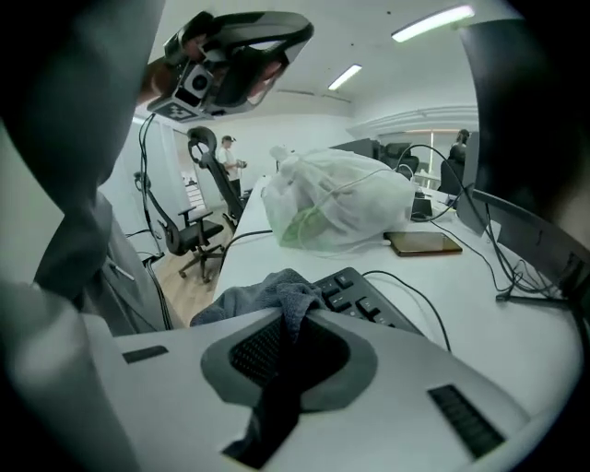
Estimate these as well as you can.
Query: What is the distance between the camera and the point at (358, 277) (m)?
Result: 0.138 m
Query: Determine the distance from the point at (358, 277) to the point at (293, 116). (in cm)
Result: 441.4 cm
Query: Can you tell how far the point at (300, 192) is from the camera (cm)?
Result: 23.1 cm
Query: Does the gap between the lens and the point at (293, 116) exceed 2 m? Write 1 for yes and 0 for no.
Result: 1
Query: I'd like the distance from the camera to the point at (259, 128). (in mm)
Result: 3034 mm
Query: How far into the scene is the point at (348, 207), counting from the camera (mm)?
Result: 212 mm
